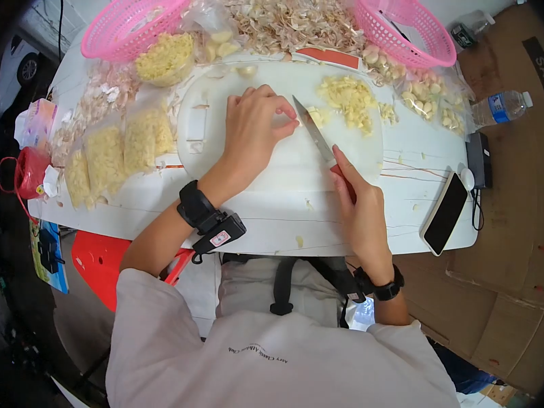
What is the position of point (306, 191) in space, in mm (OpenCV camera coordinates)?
(49, -17, 291)

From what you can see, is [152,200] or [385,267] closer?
[385,267]

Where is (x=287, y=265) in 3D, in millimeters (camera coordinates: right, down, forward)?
(27, 111, 368)

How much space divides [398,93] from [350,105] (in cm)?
12.4

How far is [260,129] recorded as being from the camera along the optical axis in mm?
220

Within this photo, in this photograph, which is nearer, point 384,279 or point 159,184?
point 384,279

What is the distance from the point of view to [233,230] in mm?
255

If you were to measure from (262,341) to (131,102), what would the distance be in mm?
418

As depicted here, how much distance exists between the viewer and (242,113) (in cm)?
22.1

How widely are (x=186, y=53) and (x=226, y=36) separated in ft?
0.240

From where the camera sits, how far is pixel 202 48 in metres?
0.260

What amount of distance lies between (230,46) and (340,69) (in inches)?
7.38

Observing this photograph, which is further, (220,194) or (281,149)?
(281,149)

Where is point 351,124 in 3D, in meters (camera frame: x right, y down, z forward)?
(0.122, -0.122, 0.288)

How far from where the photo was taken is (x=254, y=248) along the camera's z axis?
0.971 feet

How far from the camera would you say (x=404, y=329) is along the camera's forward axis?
0.782 feet

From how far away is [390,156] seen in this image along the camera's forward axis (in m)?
0.300

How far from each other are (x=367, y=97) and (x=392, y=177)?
141mm

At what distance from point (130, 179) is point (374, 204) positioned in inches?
13.73

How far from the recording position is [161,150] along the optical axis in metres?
0.266

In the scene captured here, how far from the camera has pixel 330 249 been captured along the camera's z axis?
300mm
